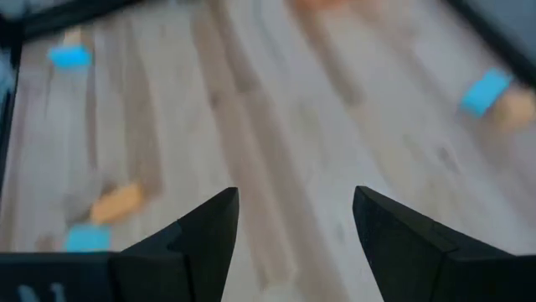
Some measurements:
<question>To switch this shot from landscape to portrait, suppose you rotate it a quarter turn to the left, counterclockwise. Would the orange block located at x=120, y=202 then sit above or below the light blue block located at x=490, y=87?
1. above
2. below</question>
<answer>2.</answer>
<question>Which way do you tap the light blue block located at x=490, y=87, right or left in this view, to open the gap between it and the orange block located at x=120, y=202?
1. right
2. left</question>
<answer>1.</answer>
